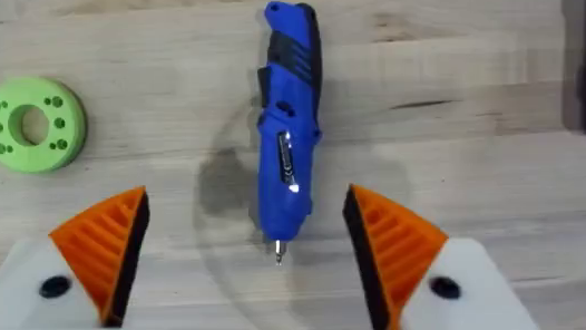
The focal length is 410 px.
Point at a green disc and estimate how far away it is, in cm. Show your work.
Position in the image: (23, 94)
Endpoints: (33, 78), (33, 172)
Size in pixels = 172 − 78 = 94 px
Actual size ≈ 8.4 cm
Distance from the camera = focal length × actual size / size in pixels = 410 × 8.4 / 94 = 36.6 cm
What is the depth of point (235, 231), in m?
0.392
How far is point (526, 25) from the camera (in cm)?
36.5
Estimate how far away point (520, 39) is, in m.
0.366
